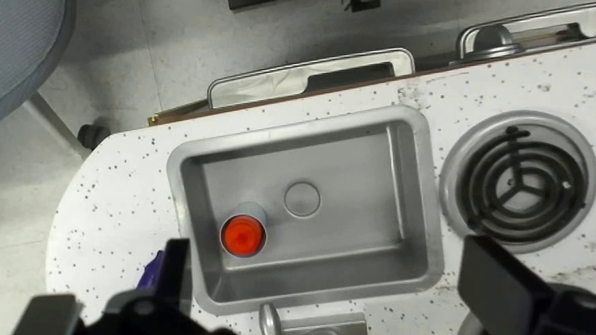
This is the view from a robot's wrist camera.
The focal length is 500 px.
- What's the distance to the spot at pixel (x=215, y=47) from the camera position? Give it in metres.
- 1.04 metres
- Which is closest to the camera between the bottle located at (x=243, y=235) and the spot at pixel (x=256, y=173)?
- The bottle located at (x=243, y=235)
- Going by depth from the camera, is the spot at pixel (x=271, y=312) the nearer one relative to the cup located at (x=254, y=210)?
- Yes
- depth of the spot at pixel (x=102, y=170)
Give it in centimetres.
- 50 centimetres
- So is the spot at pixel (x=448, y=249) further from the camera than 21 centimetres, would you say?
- Yes
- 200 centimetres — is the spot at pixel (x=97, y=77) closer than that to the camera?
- Yes
